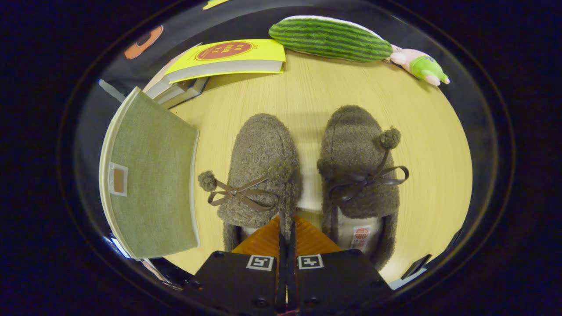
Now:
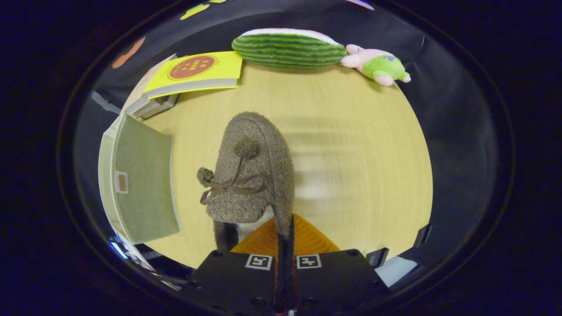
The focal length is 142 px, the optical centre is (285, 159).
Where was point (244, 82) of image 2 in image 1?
[289, 68]
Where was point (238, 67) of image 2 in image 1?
[282, 51]
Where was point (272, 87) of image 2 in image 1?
[325, 75]
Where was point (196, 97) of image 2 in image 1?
[228, 83]
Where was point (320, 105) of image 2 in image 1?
[381, 99]
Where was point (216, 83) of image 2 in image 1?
[256, 66]
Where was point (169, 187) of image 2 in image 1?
[187, 190]
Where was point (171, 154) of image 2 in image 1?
[193, 149]
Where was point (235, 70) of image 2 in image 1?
[278, 53]
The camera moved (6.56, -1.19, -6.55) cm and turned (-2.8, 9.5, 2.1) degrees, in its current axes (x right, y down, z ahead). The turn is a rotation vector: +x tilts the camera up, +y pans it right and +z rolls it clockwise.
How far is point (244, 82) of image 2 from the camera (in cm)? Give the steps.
In image 1: (289, 68)
Lens distortion: too large to triangulate
Estimated depth: about 30.4 cm
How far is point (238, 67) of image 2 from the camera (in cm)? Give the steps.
In image 1: (282, 51)
Lens distortion: too large to triangulate
Estimated depth: about 26.6 cm
